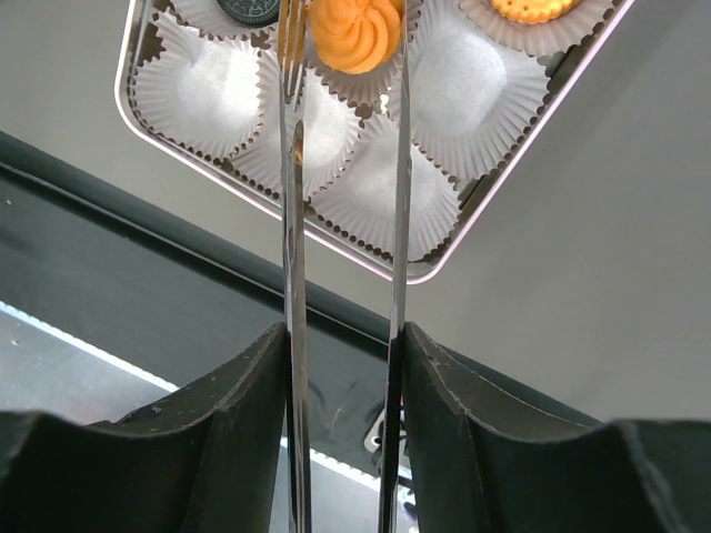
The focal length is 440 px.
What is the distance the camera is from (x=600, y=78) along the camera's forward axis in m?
0.210

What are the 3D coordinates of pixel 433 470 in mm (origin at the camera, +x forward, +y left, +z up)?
(89, -16, -41)

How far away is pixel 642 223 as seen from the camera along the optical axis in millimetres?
236

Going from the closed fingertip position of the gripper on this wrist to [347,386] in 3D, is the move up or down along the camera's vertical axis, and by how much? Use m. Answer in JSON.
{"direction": "down", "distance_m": 0.068}

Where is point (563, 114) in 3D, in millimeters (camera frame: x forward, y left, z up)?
(220, -106, 79)

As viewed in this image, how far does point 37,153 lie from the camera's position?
12.05 inches

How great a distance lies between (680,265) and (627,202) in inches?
1.98

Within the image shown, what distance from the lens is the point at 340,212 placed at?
0.786 ft

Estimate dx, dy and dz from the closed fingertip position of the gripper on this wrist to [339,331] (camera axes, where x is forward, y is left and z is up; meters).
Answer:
(0.168, 0.008, -0.024)

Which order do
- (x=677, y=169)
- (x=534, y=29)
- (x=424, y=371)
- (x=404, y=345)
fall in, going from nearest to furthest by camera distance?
(x=424, y=371), (x=404, y=345), (x=534, y=29), (x=677, y=169)

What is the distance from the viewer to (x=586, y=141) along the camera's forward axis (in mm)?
224

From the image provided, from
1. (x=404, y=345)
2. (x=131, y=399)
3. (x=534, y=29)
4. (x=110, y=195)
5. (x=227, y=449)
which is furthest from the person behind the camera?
(x=131, y=399)

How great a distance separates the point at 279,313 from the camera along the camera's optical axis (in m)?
0.318

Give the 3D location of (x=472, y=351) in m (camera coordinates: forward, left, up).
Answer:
(0.298, -0.080, -0.056)

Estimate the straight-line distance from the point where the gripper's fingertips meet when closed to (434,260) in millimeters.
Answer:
90

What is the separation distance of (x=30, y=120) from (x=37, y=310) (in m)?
0.162

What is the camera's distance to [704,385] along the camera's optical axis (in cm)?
27.2

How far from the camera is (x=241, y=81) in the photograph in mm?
242

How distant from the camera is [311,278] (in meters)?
0.302

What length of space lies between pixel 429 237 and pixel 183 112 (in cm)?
15.2

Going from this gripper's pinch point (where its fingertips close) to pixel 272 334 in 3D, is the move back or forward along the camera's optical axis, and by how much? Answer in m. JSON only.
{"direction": "back", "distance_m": 0.024}

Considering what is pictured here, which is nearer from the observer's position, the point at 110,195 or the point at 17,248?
the point at 110,195

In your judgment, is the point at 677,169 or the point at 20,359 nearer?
the point at 677,169

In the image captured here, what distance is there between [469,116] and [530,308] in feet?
0.429

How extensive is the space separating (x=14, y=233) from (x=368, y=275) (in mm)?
280

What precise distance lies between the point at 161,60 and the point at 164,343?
220mm

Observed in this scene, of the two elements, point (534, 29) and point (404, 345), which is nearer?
point (404, 345)
